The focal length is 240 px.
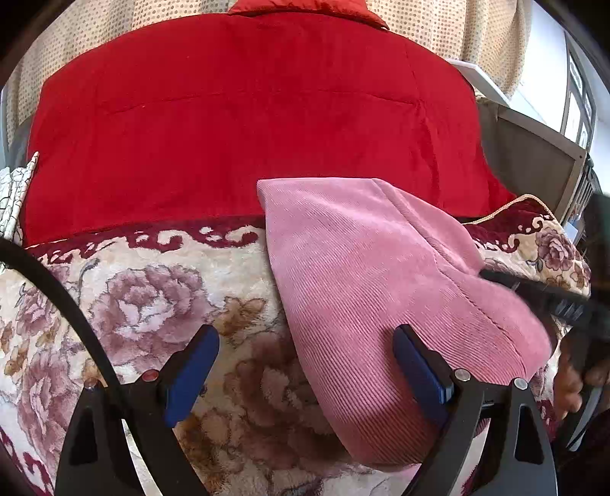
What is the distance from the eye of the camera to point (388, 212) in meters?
0.202

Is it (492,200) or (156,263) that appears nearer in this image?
(156,263)

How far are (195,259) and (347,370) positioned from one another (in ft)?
0.707

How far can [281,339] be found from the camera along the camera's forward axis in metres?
0.189

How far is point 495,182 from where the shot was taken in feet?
1.658

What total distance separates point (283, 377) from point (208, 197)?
31.0 centimetres

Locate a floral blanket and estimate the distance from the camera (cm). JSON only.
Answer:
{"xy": [125, 305], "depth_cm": 18.5}

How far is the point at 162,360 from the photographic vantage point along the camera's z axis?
0.528 feet

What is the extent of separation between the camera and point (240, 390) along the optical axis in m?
0.154

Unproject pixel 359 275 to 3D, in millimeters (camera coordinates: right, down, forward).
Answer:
(37, 8, 151)

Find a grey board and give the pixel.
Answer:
[530,160]

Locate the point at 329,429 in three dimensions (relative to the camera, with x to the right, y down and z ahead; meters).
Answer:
(0.018, 0.117, 0.133)

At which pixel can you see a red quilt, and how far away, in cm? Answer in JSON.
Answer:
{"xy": [248, 125], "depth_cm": 35.3}

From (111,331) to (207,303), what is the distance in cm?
10.8

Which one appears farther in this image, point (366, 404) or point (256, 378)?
point (256, 378)

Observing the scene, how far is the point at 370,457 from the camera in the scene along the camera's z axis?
0.076m

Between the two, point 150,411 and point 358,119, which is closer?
point 150,411

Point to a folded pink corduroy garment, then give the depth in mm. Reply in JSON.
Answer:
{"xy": [366, 290], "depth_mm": 142}

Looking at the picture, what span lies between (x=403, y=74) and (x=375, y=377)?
617 mm

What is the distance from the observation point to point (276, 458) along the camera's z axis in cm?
11.6

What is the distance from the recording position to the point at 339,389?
0.345 ft
